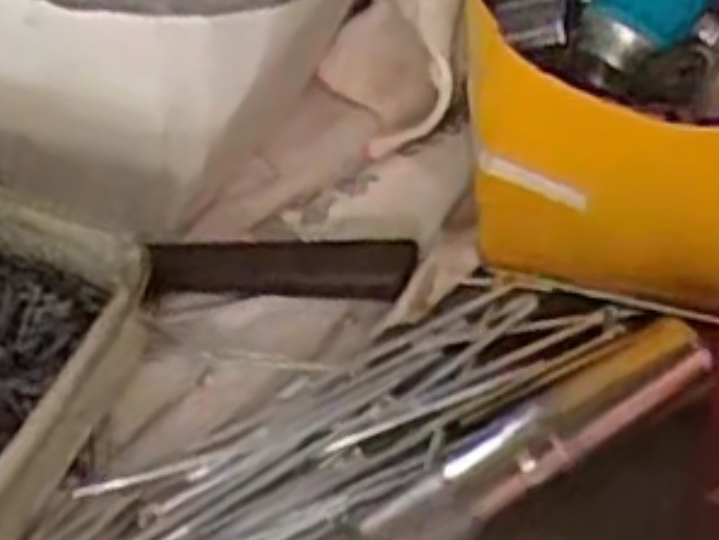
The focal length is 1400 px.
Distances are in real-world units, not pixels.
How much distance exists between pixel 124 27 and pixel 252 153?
0.106 meters

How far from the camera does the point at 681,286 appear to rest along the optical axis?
45.9cm

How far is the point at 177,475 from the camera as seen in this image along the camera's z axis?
0.448 metres

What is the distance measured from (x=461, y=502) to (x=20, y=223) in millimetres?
170

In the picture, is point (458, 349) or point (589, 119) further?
point (458, 349)

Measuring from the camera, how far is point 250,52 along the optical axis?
0.462 m

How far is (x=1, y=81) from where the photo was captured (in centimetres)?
49.4

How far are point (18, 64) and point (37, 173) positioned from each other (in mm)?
54

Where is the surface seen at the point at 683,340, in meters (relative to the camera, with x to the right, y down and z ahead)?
(0.100, 0.022, 0.432)

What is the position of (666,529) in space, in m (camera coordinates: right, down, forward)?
(0.090, 0.076, 0.414)

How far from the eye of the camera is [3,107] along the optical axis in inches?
19.86

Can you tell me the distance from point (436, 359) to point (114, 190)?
0.140 meters

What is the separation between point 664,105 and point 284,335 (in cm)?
15.0

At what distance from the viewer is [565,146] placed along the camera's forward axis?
428 millimetres

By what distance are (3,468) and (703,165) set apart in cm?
21.8

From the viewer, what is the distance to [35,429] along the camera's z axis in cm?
41.0

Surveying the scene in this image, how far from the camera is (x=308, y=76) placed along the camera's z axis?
1.833 ft

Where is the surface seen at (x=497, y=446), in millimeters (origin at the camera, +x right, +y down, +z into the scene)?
(41, 52, 415)

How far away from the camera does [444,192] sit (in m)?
0.514
